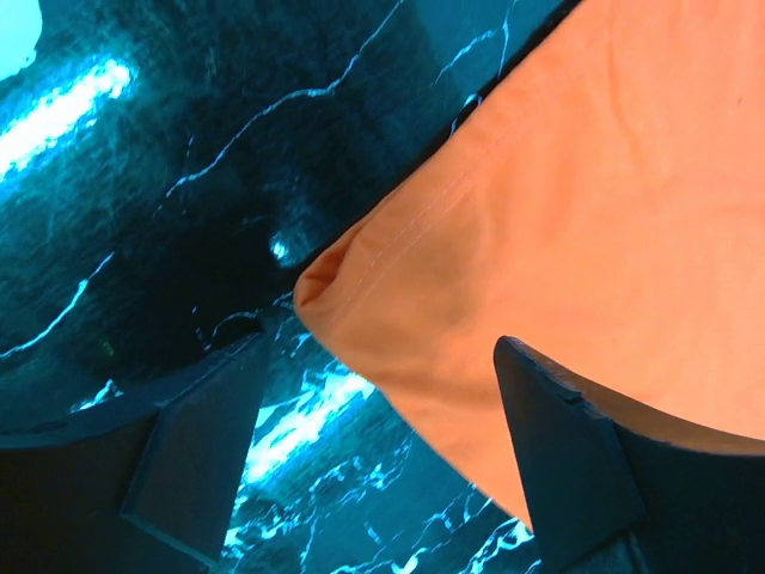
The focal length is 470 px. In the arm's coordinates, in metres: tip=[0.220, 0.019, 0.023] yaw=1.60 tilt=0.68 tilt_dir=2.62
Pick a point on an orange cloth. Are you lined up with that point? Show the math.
Orange cloth: at (586, 224)
Where the gripper would land if lowered vertically: (363, 336)
Error right in the picture ≈ 0.098 m
Error up in the picture ≈ 0.033 m
Picture right, in the arm's axes = (cos(yaw), sin(yaw)) = (cos(1.60), sin(1.60)) = (-0.029, 1.000)
Picture up, in the arm's axes = (-sin(yaw), cos(yaw)) = (-1.000, -0.029)
Move = error right · picture right + error up · picture up = 0.098 · (-0.029, 1.000) + 0.033 · (-1.000, -0.029) = (-0.036, 0.097) m
Target = tip + move = (0.220, 0.019) + (-0.036, 0.097) = (0.184, 0.116) m
Length of the move = √((-0.036)² + 0.097²) = 0.103 m
Lined up (within 0.02 m)? 0.103 ≥ 0.02, so no
